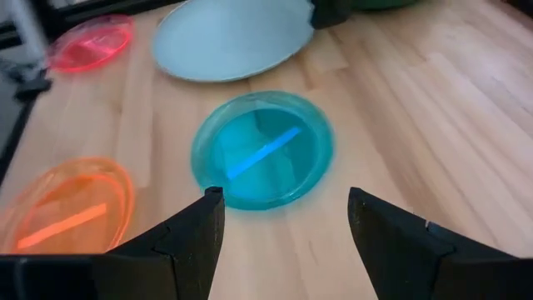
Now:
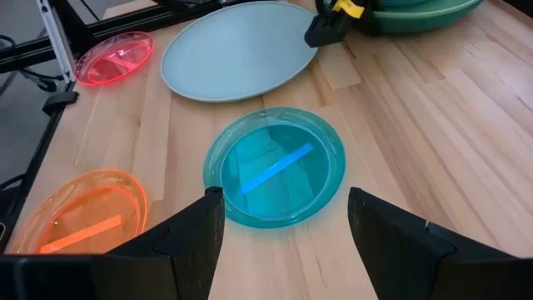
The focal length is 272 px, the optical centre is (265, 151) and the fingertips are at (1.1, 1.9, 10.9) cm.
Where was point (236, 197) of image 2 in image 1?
[225, 181]
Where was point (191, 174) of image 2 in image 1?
[178, 159]
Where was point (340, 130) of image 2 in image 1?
[328, 114]
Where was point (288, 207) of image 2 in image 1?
[278, 188]
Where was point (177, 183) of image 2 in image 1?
[163, 169]
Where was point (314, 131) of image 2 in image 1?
[302, 114]
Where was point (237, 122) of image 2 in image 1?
[224, 105]
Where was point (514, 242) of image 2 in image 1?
[500, 224]
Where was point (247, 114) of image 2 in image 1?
[234, 98]
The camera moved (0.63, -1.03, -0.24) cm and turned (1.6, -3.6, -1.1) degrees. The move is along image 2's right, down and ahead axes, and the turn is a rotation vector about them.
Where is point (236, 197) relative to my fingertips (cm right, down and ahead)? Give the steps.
In image 1: (225, 181)
Lens distortion: small
Corrected for the turn = (225, 181) rotated by (-1.6, 3.6, 1.1) degrees = (242, 188)
Disparity in y = 188 - 197 = -9 px, too small to triangulate
Estimated depth ≈ 29.2 cm
Right of the camera = (x - centre x) * depth / focal length = (236 - 265) * 29.2 / 272 = -3.1 cm
Down from the camera = (y - centre y) * depth / focal length = (197 - 151) * 29.2 / 272 = 4.9 cm
Offset = (right, down, depth) - fingertips = (-3.1, 4.9, 29.2) - (1.1, 1.9, 10.9) = (-4.2, 3.0, 18.3) cm
Would closing now pinch that exact spot? no
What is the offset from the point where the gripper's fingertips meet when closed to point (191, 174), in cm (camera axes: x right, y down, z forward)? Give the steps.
In image 1: (178, 159)
Lens distortion: small
Corrected for the turn = (178, 159) rotated by (-1.6, 3.6, 1.1) degrees = (196, 165)
Disparity in y = 165 - 174 = -9 px, too small to triangulate
Estimated depth ≈ 32.2 cm
Right of the camera = (x - centre x) * depth / focal length = (191 - 265) * 32.2 / 272 = -8.8 cm
Down from the camera = (y - centre y) * depth / focal length = (174 - 151) * 32.2 / 272 = 2.7 cm
Offset = (right, down, depth) - fingertips = (-8.8, 2.7, 32.2) - (1.1, 1.9, 10.9) = (-9.9, 0.8, 21.3) cm
Would closing now pinch that exact spot? no
